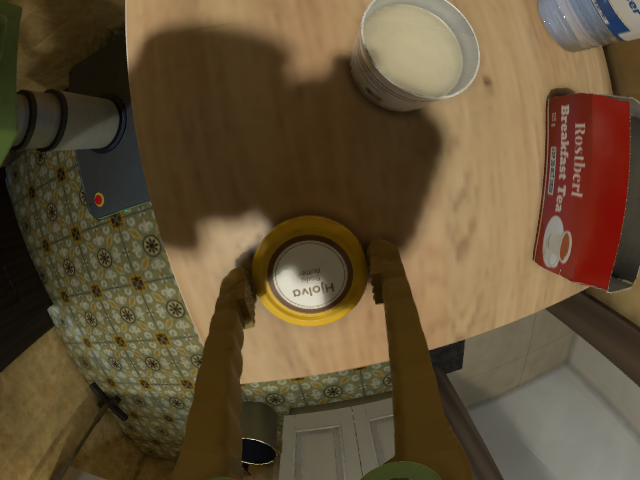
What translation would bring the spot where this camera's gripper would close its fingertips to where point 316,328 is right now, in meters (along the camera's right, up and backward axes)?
(0.003, -0.045, -0.031)

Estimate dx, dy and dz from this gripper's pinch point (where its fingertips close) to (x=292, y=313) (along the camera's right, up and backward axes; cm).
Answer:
(-1.1, -2.6, -0.2)

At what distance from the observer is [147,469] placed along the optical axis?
136.2 cm

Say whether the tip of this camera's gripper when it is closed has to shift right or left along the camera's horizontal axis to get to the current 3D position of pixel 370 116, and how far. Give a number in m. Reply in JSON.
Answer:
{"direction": "right", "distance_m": 0.037}

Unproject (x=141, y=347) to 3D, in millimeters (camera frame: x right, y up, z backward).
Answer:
(-911, -549, -1185)

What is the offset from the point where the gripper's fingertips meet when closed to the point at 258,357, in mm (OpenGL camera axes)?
(-43, -73, -37)

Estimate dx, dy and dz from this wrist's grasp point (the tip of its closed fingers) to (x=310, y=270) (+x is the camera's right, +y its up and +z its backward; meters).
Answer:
(0.000, 0.003, 0.006)

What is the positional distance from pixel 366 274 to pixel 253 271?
6.7 cm

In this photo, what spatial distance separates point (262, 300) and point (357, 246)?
6.6cm

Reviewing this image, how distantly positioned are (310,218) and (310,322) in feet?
0.217

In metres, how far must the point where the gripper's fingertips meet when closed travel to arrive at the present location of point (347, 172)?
0.067

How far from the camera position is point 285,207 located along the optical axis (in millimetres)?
178

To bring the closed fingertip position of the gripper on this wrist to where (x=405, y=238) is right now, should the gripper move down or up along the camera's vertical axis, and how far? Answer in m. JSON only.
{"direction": "up", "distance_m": 0.021}

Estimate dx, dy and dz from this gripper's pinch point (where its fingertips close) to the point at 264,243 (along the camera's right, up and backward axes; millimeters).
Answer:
(-26, 18, 13)

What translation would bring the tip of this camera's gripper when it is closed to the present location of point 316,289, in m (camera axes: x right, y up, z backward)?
(0.004, -0.009, 0.002)

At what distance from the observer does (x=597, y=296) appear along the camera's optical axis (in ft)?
0.769

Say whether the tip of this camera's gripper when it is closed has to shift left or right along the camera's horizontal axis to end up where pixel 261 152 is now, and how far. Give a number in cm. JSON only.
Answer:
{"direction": "left", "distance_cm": 3.0}

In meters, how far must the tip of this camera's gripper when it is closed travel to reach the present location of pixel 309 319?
0.030

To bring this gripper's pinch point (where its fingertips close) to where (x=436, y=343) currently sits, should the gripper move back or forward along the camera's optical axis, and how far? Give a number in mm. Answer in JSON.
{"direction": "forward", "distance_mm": 40}

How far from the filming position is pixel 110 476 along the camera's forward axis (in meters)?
1.072
